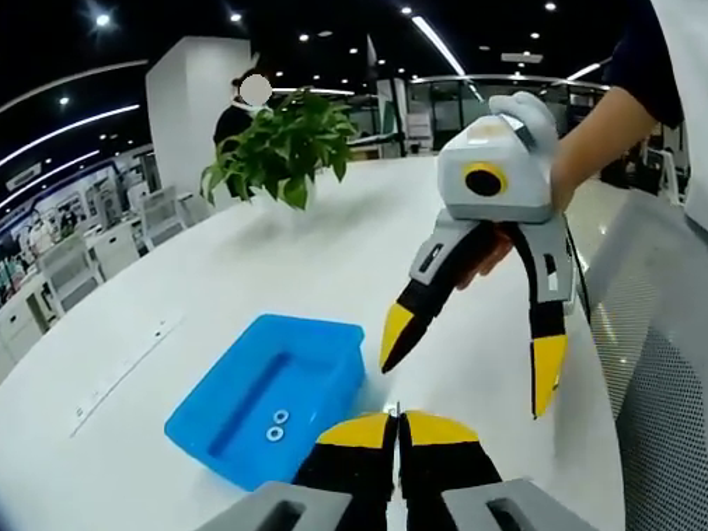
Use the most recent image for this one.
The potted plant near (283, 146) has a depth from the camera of 57.2 centimeters.
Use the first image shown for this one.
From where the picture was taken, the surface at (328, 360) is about 28.7 centimeters away.
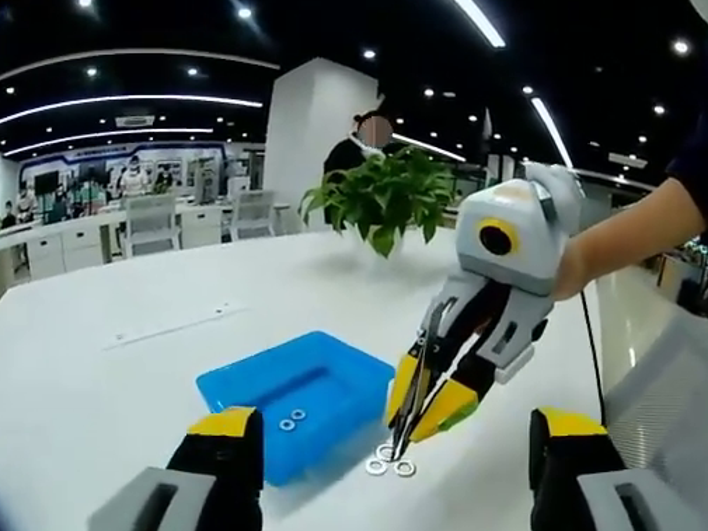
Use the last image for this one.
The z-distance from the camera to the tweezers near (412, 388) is 17.1 centimeters.
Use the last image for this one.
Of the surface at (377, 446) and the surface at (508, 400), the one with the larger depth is the surface at (508, 400).
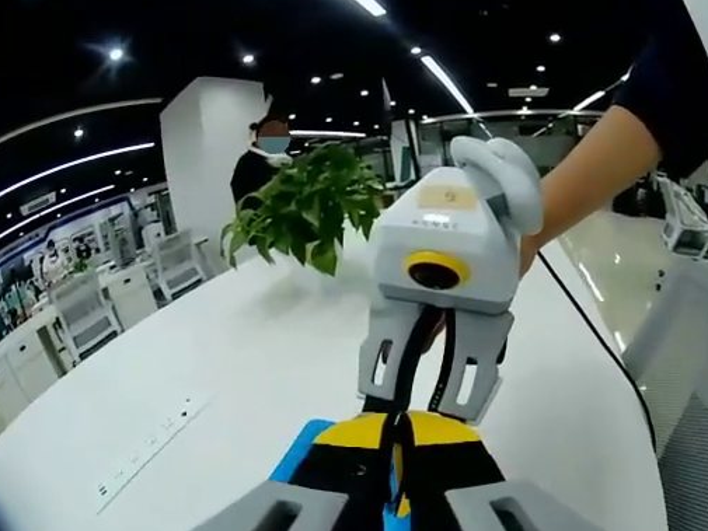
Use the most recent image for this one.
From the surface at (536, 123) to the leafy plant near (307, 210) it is 603.7 centimeters.
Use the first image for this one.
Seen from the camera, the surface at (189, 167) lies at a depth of 284.7 centimeters.
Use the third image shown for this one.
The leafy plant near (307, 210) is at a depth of 56.9 centimeters.
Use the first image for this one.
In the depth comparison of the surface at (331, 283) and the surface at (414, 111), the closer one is the surface at (331, 283).
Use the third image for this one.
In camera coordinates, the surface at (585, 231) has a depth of 313.1 centimeters.
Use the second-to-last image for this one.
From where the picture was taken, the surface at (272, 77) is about 378.2 centimeters away.
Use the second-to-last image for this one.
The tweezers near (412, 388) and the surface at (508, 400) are 20.9 centimeters apart.
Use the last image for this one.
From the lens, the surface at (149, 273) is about 240.3 centimeters away.
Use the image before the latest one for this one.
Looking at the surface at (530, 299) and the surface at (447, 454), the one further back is the surface at (447, 454).
